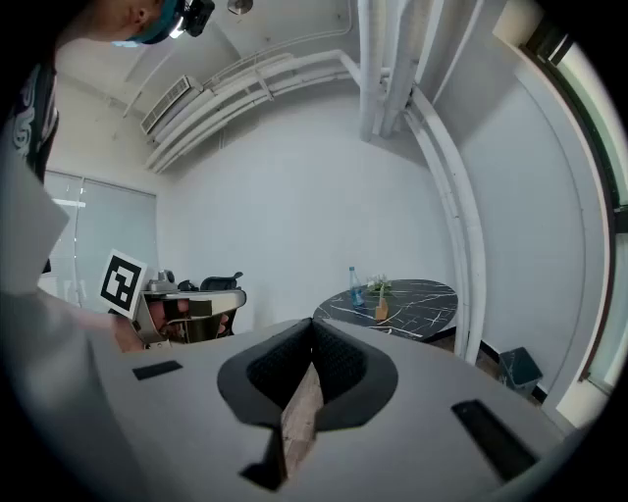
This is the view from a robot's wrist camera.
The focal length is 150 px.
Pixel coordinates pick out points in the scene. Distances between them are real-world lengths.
Please compute the straight-line distance between point (378, 246) and point (392, 240). About 12 centimeters.
Guess how far point (283, 288) is from the lens. About 132 centimeters.
How far is point (378, 246) from where the picture was taken? About 115 centimeters.
What's the range from the camera to point (249, 284)? About 140 centimeters.
camera to point (392, 240) longer than camera to point (291, 279)? Write 1 for yes and 0 for no. 0
